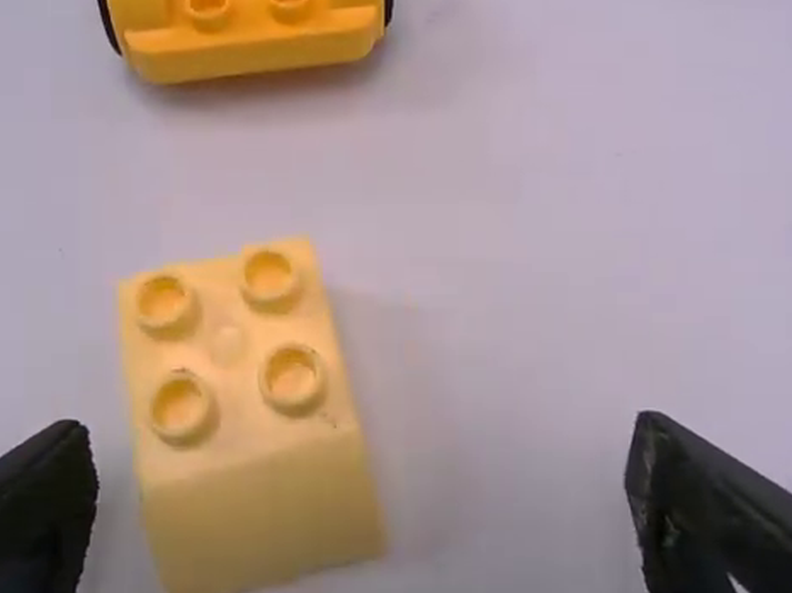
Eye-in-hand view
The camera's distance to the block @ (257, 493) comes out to 0.090 meters.
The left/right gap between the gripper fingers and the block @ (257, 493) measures 0.014 meters to the left.
